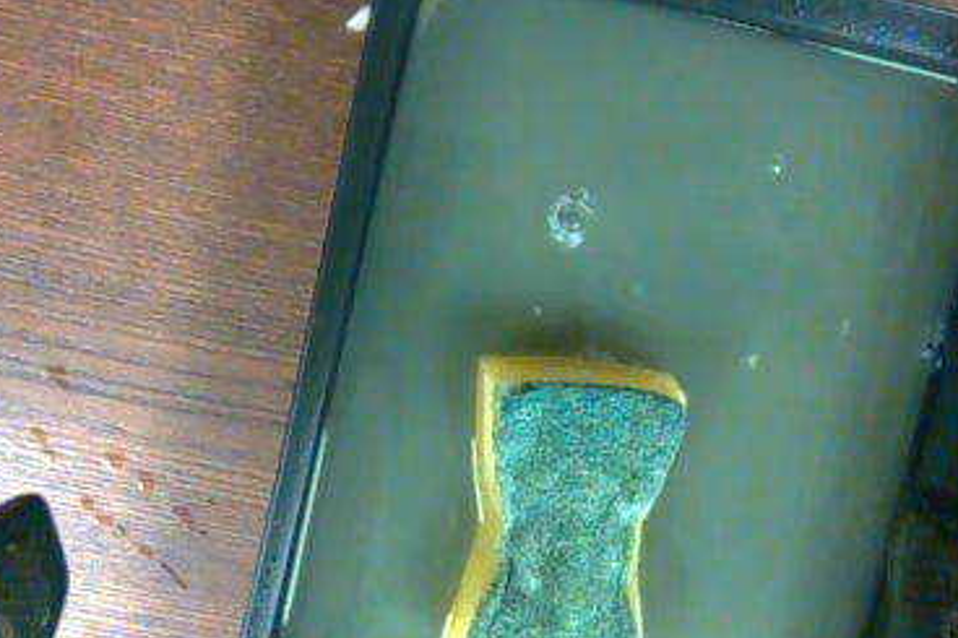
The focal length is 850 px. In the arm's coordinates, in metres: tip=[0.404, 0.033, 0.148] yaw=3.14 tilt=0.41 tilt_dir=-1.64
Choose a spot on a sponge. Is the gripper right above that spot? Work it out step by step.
Sponge: at (576, 417)
Spot straight below the gripper: (465, 328)
Error right in the image ≈ 0.029 m
Error up in the image ≈ -0.020 m
Image right, in the arm's axes = (cos(yaw), sin(yaw)) = (cos(3.14), sin(3.14)) = (-1.000, 0.002)
Image up, in the arm's axes = (-sin(yaw), cos(yaw)) = (-0.002, -1.000)
Move = error right × image right + error up × image up = 0.029 × (-1.000, 0.002) + (-0.020) × (-0.002, -1.000) = (-0.029, 0.020) m
Target = tip + move = (0.404, 0.033) + (-0.029, 0.020) = (0.375, 0.053) m
Distance to move = √((-0.029)² + 0.020²) = 0.035 m
Lined up (within 0.02 m)? 0.035 ≥ 0.02, so no
